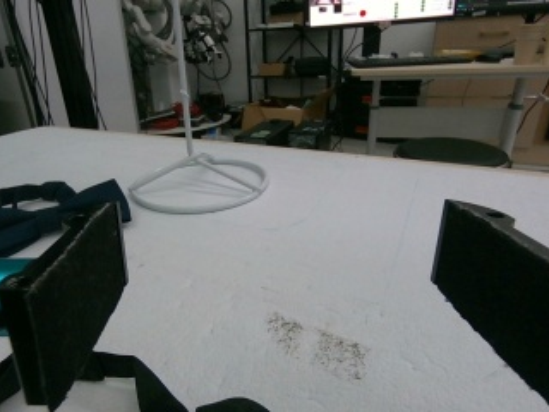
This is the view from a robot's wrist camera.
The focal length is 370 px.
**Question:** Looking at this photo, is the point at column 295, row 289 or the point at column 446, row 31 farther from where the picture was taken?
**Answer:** The point at column 446, row 31

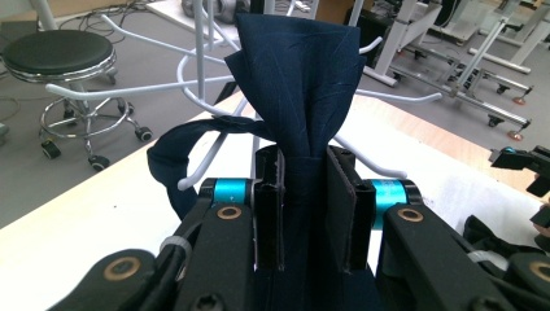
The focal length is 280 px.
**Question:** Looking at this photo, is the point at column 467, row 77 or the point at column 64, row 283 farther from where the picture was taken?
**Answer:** The point at column 467, row 77

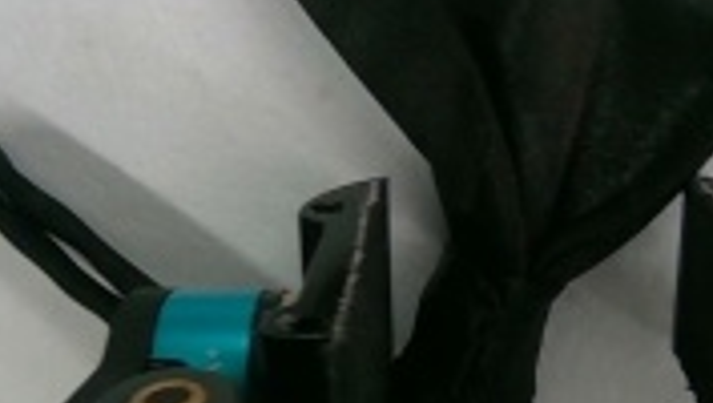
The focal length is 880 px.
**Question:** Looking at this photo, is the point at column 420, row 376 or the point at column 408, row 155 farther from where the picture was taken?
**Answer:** The point at column 408, row 155

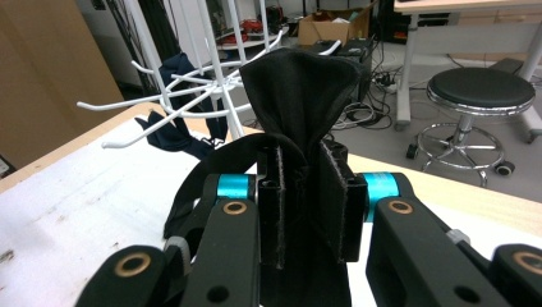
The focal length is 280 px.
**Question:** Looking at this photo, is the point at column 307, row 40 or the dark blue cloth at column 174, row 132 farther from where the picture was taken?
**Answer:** The point at column 307, row 40

